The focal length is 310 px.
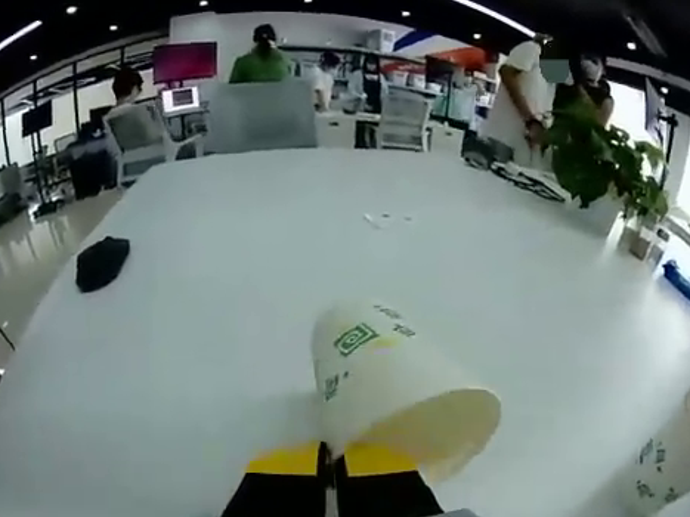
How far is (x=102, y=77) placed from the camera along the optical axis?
325.6 cm

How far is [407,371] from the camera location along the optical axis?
10.3cm

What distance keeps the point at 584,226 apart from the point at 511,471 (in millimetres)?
695

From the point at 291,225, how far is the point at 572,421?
398mm

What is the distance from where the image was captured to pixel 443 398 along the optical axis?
0.091 metres

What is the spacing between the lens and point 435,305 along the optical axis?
0.964 feet

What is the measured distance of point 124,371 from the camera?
189 mm

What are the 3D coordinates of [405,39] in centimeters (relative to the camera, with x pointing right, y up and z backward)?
(114.8, 406.2, -459.9)

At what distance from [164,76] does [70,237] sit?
1.641 metres

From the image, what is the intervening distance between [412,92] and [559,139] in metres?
4.891

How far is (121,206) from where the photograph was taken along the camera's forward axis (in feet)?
1.628

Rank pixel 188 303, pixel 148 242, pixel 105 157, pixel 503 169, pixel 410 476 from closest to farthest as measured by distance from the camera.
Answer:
pixel 410 476, pixel 188 303, pixel 148 242, pixel 503 169, pixel 105 157

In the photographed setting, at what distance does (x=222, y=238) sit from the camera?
38.2cm

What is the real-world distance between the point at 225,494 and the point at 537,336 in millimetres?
298

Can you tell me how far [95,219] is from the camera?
2.283 m

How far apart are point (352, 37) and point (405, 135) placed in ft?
9.689

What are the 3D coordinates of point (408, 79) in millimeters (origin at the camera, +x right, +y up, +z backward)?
(1145, 3205, -4785)

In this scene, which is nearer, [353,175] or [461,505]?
[461,505]

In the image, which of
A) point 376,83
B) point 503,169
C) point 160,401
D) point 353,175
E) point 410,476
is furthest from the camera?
point 376,83

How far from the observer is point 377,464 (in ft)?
0.255

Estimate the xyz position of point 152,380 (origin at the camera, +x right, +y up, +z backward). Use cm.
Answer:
(-14.4, -8.8, -18.8)

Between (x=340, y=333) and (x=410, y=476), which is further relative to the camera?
(x=340, y=333)

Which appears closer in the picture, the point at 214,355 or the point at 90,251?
the point at 214,355
